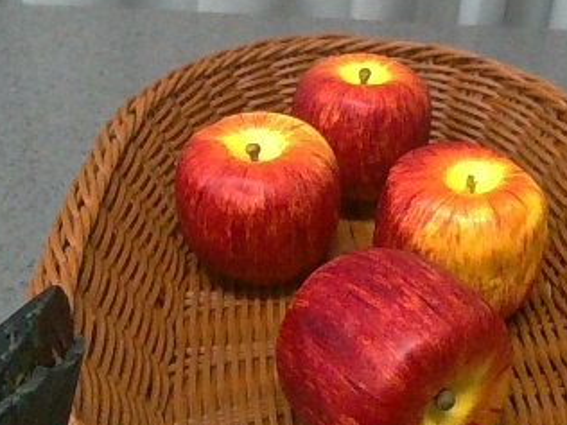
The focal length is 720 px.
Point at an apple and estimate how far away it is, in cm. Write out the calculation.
Pixel: (462, 207)
Edge pixels: (392, 172), (540, 257)
Apparent span = sqrt((540 - 392)^2 + (257 - 172)^2) = 171 px
True span: about 6.3 cm
Depth = focal length * true span / apparent span = 720 * 6.3 / 171 = 26.5 cm
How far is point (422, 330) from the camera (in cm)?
20.1
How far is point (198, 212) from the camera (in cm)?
28.4
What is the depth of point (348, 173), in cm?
33.4
